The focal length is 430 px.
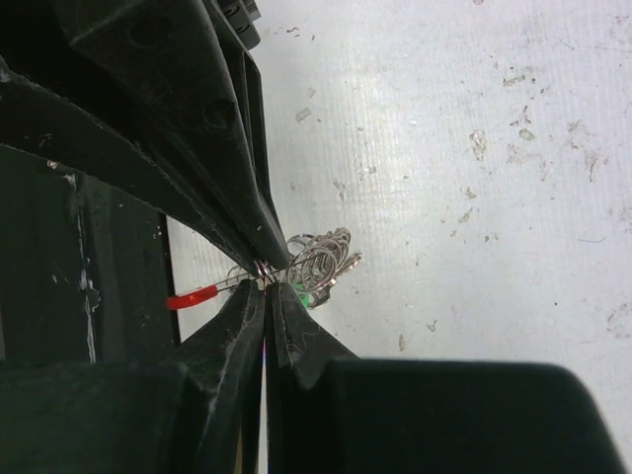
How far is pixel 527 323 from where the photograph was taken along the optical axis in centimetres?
30.7

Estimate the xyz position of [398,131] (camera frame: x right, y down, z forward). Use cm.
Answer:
(5.7, -7.4, 30.7)

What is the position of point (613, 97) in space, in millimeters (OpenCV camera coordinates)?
(200, -95, 309)

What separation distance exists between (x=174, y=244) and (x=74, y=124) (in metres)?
0.22

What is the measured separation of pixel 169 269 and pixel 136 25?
25.5 centimetres

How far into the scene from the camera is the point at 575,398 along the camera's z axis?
34 millimetres

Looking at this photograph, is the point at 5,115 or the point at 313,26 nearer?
the point at 5,115

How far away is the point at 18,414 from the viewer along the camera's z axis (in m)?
0.03

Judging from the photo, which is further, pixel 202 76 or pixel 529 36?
pixel 529 36

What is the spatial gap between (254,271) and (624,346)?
28.0 centimetres

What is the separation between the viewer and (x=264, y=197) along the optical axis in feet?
0.52

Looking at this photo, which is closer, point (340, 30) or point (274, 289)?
point (274, 289)

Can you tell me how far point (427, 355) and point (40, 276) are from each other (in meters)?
0.29

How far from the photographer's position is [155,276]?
12.02 inches

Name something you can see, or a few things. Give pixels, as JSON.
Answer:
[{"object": "keys", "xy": [321, 259]}]

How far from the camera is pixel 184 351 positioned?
0.08 metres

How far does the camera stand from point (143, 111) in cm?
9.8

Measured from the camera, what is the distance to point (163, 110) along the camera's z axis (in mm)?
96
